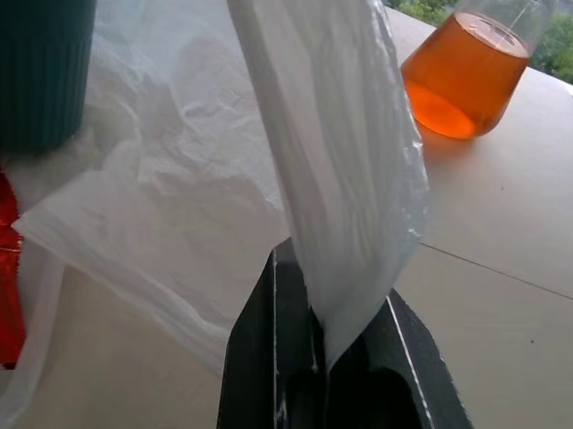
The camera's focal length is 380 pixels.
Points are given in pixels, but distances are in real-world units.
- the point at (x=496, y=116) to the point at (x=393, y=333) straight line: 12.5 inches
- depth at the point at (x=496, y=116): 12.6 inches
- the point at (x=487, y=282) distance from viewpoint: 9.3 inches
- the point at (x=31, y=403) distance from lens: 4.3 inches
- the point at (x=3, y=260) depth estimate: 5.1 inches
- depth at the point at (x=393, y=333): 2.4 inches
